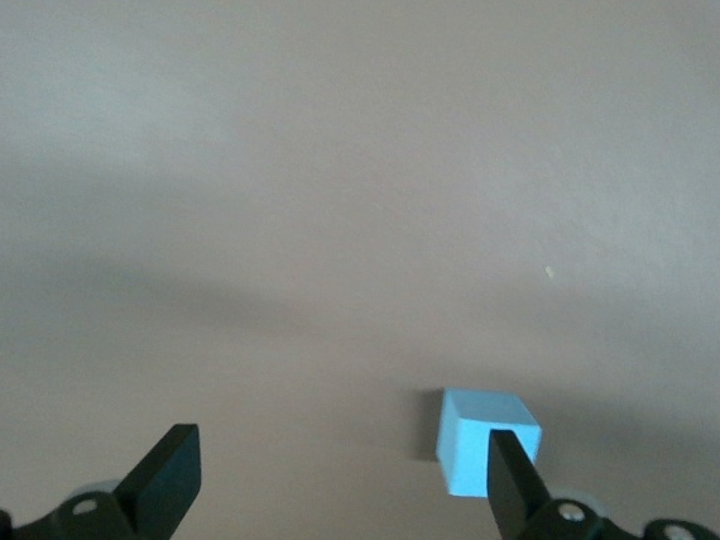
1. does the tool need to go right to center on the sky-blue block
yep
2. What advance is still needed to bring the fingertips level with the sky-blue block? Use a full sentence.
In the gripper's forward direction, the gap from the tips to the sky-blue block measures 0.188 metres.
